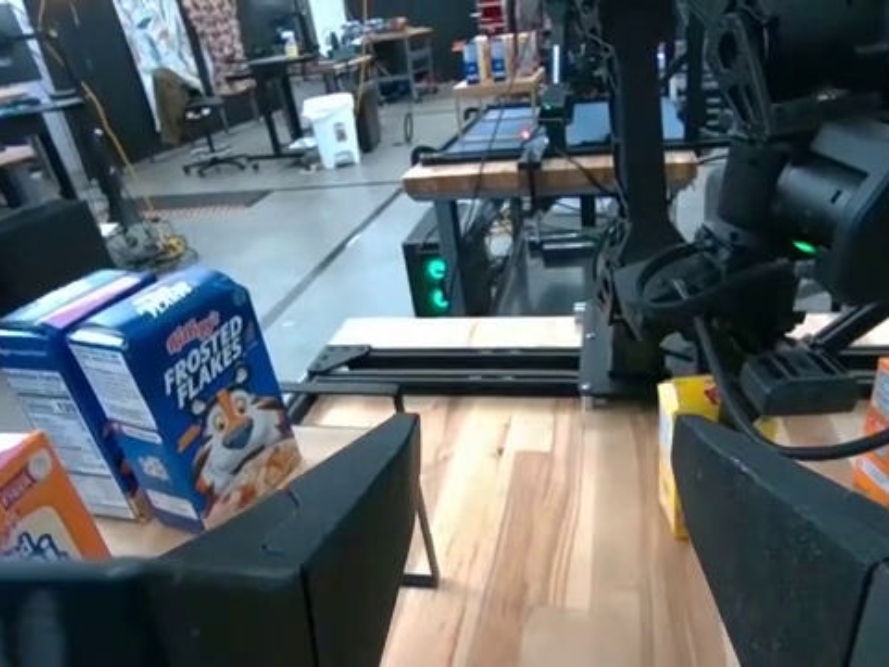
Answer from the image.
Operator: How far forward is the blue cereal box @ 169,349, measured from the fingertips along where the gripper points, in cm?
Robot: 16.0 cm
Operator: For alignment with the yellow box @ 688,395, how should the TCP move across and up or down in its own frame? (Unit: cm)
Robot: right 12.4 cm / down 13.0 cm
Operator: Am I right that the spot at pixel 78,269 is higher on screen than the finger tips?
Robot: yes
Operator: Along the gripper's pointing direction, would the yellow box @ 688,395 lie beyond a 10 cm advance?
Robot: yes
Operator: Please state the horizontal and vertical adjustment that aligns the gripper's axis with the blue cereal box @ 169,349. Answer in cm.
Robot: left 16.3 cm / down 4.3 cm
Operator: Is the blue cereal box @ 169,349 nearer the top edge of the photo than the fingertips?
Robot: yes
